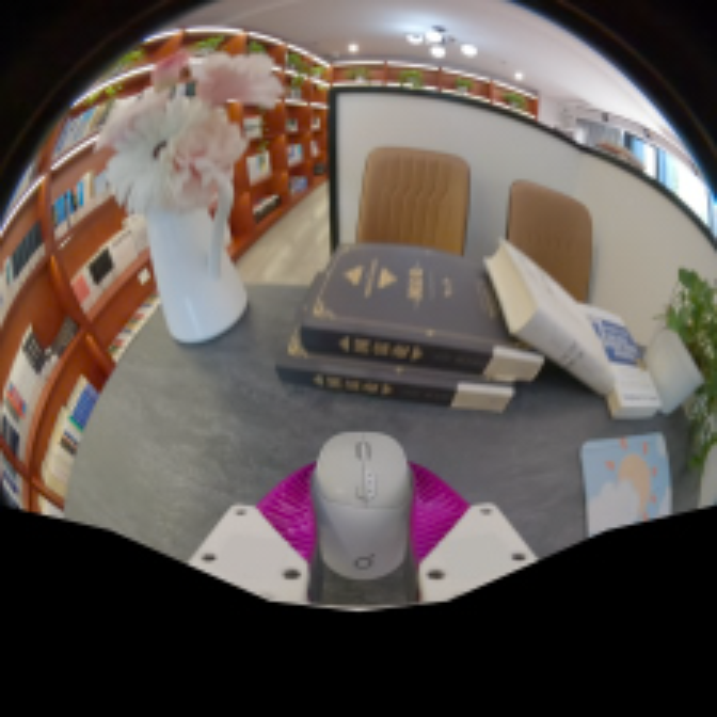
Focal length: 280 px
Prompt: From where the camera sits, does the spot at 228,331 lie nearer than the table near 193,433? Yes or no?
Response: no

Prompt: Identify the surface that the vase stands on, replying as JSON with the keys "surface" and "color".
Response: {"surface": "table", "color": "grey"}

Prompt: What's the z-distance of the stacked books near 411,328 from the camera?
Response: I'd say 24.7 centimetres.

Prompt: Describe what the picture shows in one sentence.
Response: A gripper holds a computer mouse over a grey table with books, a white vase of pale flowers and a plant, in a room lined with bookshelves.

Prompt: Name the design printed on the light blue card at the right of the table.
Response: a sun and white clouds

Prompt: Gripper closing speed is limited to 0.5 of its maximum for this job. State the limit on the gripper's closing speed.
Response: 0.5 of its maximum

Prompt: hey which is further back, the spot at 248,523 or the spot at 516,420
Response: I think the spot at 516,420.

